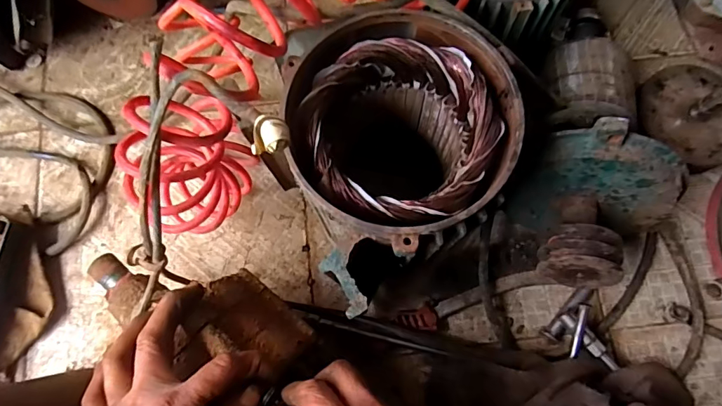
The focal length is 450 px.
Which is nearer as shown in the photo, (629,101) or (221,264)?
(629,101)

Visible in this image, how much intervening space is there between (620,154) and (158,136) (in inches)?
13.51

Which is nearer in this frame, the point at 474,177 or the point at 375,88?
the point at 474,177

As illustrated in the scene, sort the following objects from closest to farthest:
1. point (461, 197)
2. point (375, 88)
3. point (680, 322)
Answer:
point (461, 197) < point (375, 88) < point (680, 322)

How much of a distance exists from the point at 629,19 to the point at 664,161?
30.0 cm

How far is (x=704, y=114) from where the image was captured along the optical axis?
1.584 feet

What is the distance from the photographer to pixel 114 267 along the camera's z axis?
0.407 meters

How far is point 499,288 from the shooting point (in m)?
0.463

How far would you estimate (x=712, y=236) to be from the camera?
47.8 cm

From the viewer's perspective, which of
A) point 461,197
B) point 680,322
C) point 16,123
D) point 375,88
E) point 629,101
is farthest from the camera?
point 16,123

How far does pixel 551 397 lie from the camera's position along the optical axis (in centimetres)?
39.8

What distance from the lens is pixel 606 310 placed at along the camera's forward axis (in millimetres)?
470

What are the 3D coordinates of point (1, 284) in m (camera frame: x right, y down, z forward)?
(-0.365, 0.083, 0.457)

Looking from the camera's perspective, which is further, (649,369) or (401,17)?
(649,369)

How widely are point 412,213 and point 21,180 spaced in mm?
482

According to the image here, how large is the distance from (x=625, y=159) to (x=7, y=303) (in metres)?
0.596

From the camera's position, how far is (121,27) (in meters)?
0.570

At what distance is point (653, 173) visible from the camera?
35.3 centimetres

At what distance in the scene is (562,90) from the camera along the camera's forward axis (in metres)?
0.430

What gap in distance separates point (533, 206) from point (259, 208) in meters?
0.292

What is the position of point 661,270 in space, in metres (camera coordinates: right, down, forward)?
(0.324, 0.072, 0.480)

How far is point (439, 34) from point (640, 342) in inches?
14.80

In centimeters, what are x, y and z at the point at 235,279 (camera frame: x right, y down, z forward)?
(-10.9, 6.7, 38.9)
